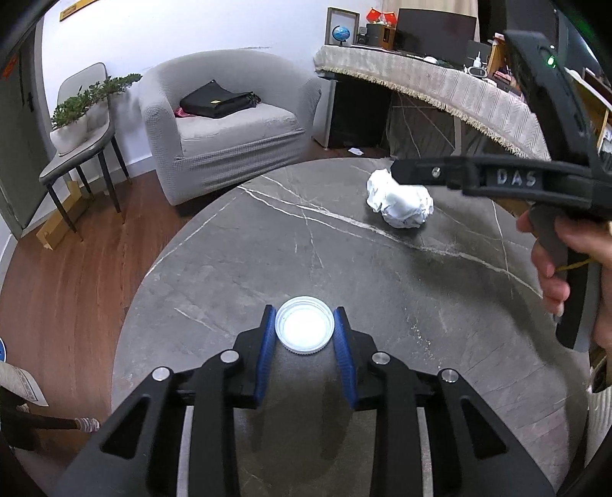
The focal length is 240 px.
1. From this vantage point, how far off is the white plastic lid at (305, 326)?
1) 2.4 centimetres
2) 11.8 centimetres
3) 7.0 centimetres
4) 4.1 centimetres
2
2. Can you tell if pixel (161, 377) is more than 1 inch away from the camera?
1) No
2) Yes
2
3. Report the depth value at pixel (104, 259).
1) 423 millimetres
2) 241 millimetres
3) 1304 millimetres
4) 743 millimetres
4
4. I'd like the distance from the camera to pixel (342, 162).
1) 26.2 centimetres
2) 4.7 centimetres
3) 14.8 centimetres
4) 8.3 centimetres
1
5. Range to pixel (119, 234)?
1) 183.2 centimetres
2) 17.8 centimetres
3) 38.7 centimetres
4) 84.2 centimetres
4
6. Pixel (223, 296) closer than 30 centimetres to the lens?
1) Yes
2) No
1
